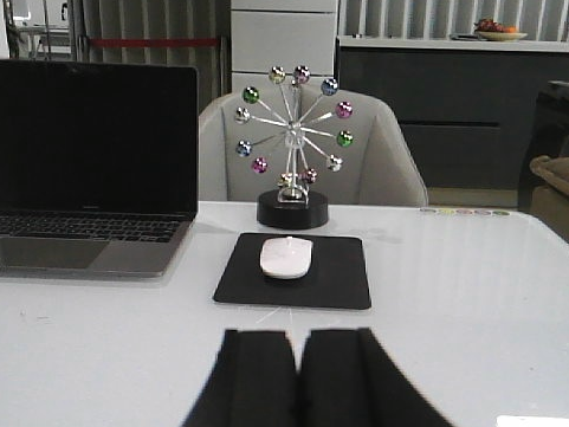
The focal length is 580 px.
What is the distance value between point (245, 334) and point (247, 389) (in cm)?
2.0

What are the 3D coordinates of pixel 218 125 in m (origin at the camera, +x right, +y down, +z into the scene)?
(-0.122, -0.161, 1.075)

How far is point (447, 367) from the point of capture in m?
0.499

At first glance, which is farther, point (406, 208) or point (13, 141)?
point (406, 208)

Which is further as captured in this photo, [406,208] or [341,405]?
[406,208]

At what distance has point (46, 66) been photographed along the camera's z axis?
811 millimetres

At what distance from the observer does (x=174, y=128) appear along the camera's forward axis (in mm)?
822

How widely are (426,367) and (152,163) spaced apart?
1.636 ft

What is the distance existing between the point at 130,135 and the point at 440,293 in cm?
47.5

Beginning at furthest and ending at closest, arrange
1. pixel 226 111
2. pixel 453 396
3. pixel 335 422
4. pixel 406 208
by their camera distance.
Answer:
1. pixel 226 111
2. pixel 406 208
3. pixel 453 396
4. pixel 335 422

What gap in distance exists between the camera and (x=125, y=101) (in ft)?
2.679

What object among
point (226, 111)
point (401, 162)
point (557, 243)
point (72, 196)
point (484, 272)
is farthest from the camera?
point (226, 111)

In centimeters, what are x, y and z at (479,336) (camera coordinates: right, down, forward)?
(18.4, 11.6, 55.1)

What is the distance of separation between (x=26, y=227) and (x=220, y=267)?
279 mm

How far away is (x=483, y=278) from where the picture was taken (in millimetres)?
676

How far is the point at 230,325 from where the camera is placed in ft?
1.826

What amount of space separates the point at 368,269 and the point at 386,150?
379 millimetres

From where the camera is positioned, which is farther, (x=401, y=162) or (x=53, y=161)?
(x=401, y=162)

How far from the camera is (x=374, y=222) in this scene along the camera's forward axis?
851mm

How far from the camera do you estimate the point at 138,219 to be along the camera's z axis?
2.662 feet

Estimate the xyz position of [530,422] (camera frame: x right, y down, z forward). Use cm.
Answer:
(18.2, 15.4, 43.2)

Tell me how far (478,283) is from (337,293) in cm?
16.9

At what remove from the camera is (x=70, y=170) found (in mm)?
839
